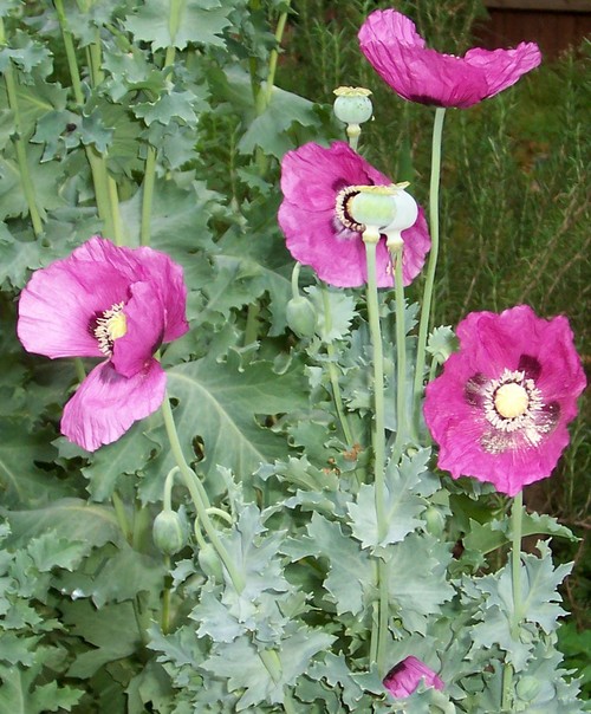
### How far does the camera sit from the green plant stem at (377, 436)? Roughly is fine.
Its depth is about 96 cm.

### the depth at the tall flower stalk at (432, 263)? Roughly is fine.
It's roughly 103 cm from the lens.

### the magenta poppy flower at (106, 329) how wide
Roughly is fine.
roughly 11 cm

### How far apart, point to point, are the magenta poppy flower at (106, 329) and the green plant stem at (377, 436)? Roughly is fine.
It comes to 16 cm.

